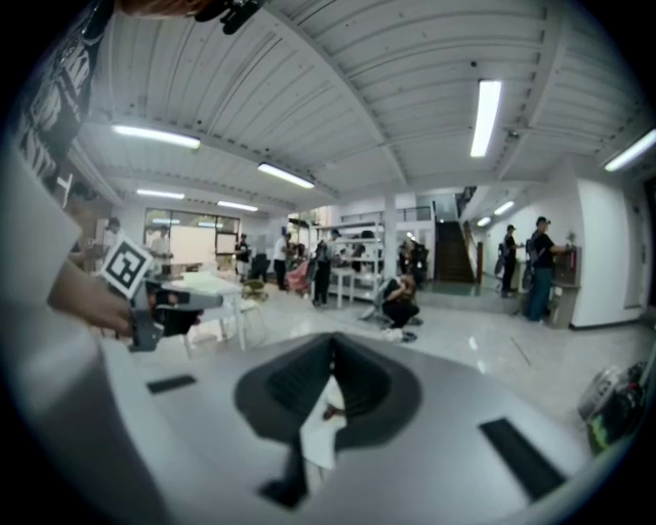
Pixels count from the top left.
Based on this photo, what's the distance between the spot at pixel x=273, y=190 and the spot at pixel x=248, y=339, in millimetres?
I get 3860 mm.
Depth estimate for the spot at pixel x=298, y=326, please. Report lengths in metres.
2.221 m, roughly.
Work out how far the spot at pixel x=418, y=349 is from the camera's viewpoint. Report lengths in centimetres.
It's 154.8 cm away.
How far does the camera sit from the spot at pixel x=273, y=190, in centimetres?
Maybe 403.9 cm.
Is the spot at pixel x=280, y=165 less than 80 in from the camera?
no
